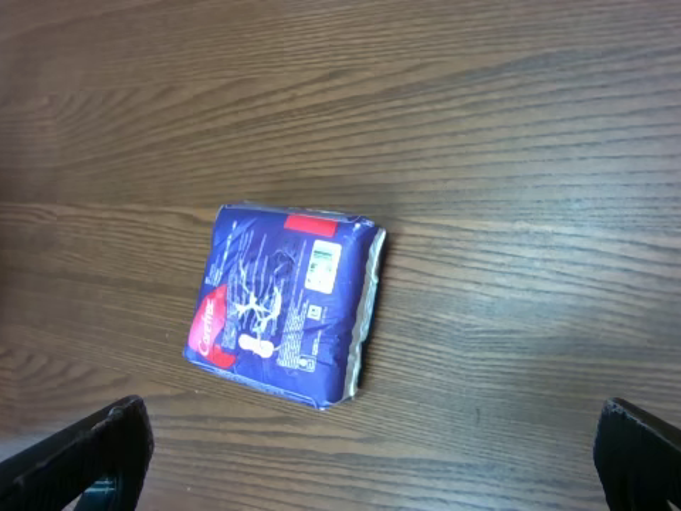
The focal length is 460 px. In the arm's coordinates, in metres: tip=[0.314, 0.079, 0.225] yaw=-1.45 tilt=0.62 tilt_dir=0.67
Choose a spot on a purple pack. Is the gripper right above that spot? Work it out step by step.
Purple pack: at (281, 321)
Spot straight below the gripper: (492, 334)
Error right in the picture ≈ -0.129 m
Error up in the picture ≈ 0.009 m
Picture right, in the arm's axes = (cos(yaw), sin(yaw)) = (cos(-1.45), sin(-1.45)) = (0.121, -0.993)
Picture up, in the arm's axes = (-sin(yaw), cos(yaw)) = (0.993, 0.121)
Move = error right × picture right + error up × picture up = -0.129 × (0.121, -0.993) + 0.009 × (0.993, 0.121) = (-0.007, 0.129) m
Goal = tip + move = (0.314, 0.079) + (-0.007, 0.129) = (0.307, 0.208) m
Length of the move = √((-0.007)² + 0.129²) = 0.129 m
Lined up (within 0.02 m)? 0.129 ≥ 0.02, so no
